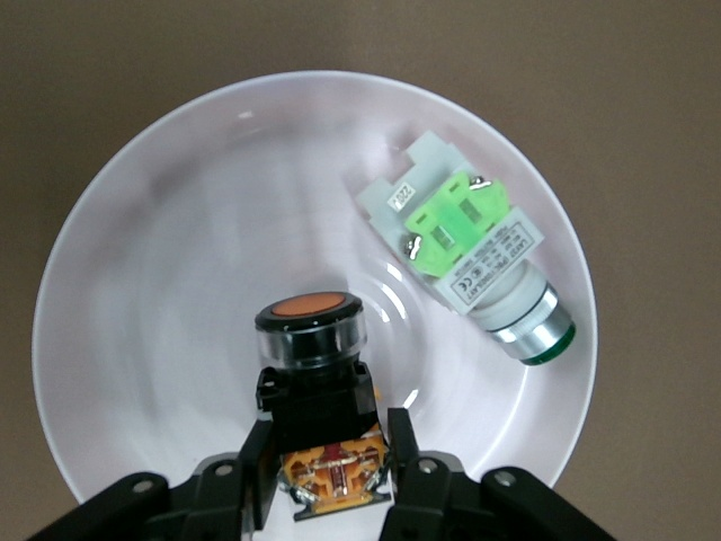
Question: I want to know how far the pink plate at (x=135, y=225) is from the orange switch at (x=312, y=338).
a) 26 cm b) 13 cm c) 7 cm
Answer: c

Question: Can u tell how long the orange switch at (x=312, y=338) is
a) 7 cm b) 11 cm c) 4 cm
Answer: a

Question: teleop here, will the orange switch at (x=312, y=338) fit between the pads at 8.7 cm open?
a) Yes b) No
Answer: a

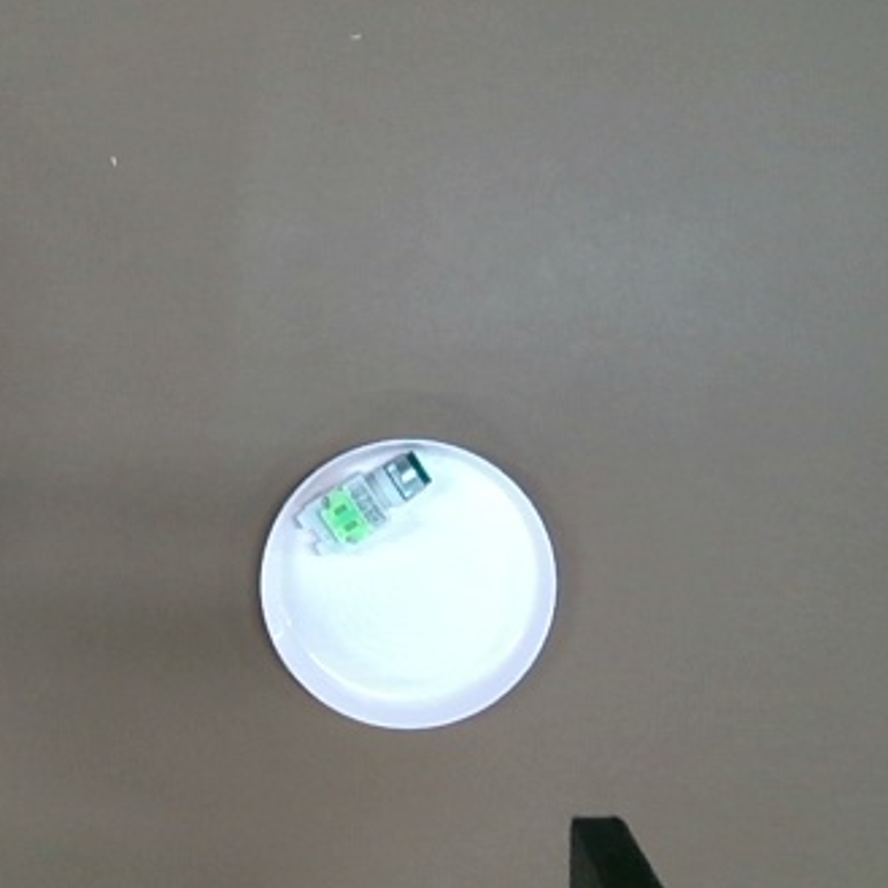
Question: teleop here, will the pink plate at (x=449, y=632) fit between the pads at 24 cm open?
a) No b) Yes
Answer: b

